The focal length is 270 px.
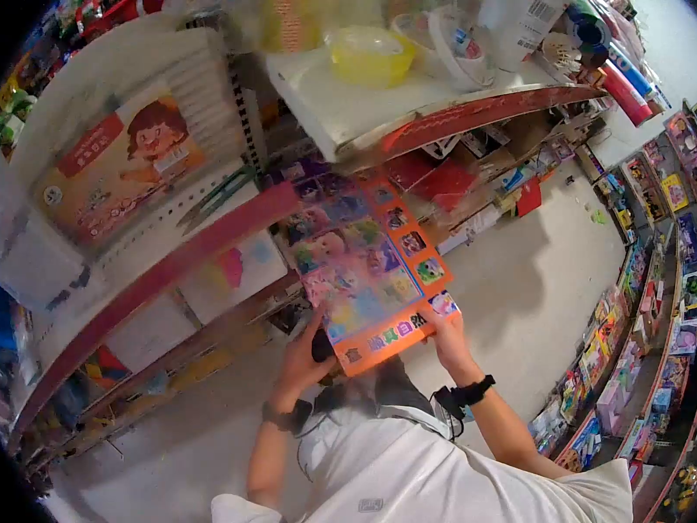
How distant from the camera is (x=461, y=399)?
1.204 feet

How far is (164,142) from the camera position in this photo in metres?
0.189

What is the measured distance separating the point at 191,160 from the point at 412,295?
40.1 centimetres

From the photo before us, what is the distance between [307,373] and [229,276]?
22.5 centimetres

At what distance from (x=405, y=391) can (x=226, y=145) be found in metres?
0.906

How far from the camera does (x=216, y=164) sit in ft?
0.830

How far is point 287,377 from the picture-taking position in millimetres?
419

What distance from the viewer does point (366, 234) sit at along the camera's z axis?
19.90 inches

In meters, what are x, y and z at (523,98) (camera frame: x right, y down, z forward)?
(0.176, -0.171, 0.195)

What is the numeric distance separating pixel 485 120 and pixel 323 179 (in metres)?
0.405

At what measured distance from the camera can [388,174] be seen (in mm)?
559

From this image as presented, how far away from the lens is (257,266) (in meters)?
0.491

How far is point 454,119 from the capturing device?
17.6cm

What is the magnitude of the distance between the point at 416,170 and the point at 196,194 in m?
0.492

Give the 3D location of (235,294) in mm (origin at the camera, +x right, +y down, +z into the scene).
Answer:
(-222, 65, 489)

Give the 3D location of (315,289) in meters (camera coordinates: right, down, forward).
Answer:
(-0.060, 0.050, 0.474)

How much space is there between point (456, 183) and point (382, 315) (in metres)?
0.379

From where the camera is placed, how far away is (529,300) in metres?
1.634
